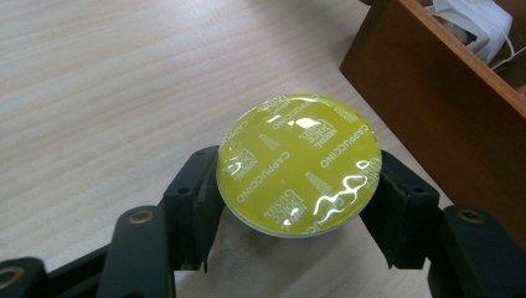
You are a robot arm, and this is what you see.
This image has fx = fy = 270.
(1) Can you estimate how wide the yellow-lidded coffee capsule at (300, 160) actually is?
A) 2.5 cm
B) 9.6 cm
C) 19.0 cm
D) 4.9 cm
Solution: D
